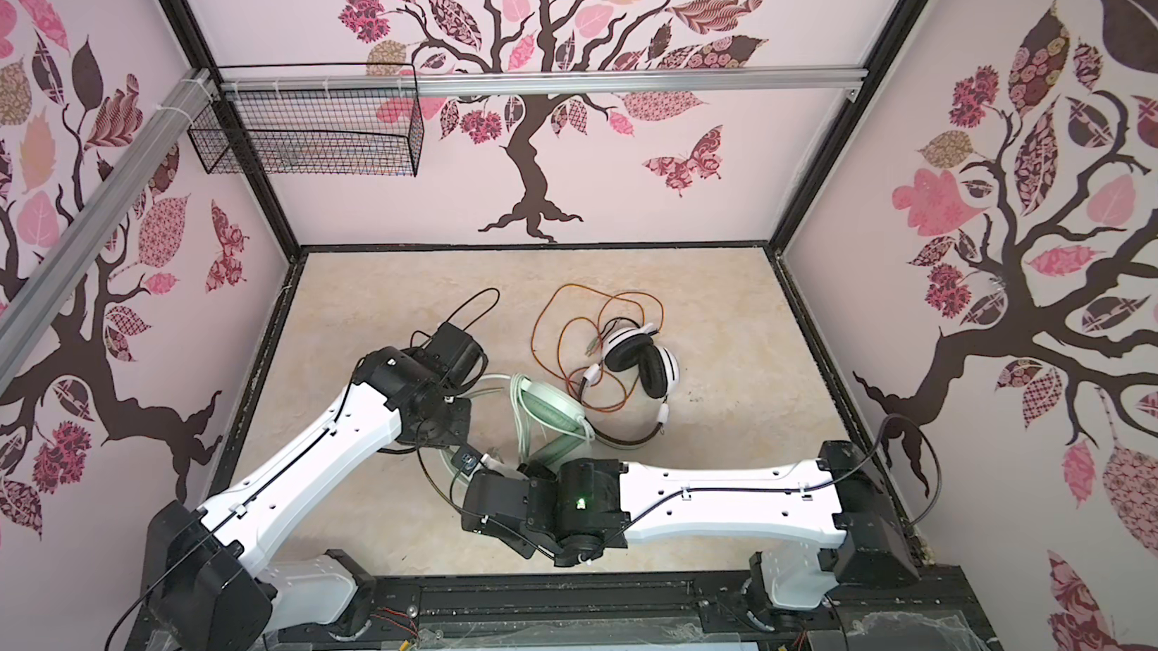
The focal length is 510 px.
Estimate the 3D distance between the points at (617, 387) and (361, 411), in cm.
61.1
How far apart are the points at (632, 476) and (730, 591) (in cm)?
45.9
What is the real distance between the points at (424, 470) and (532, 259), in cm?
77.5
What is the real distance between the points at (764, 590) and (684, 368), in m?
0.439
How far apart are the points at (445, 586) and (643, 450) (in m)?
0.398
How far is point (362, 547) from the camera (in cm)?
82.1
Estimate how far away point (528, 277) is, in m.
1.176
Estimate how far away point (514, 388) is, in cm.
75.4
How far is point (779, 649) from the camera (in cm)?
76.1
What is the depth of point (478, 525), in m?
0.513
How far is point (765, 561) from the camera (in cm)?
65.0
